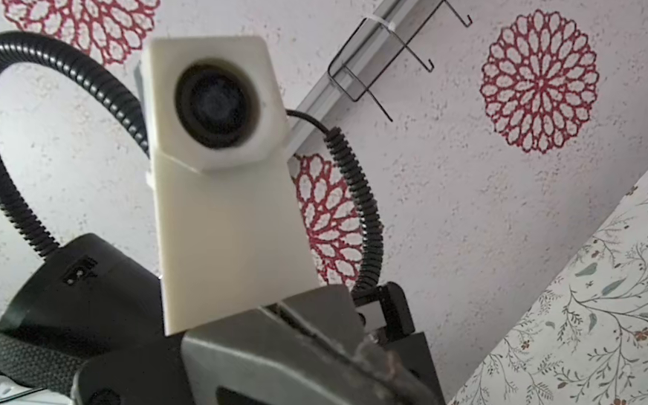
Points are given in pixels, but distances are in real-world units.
- est. distance the point at (0, 1) to the point at (72, 179): 18.3 cm
- camera range to the point at (0, 1): 65.3 cm
- nearest to cam (the point at (72, 179)|the point at (646, 324)): the point at (646, 324)
- camera depth of the point at (350, 101): 66.4 cm
- the point at (441, 81) camera distance: 66.6 cm
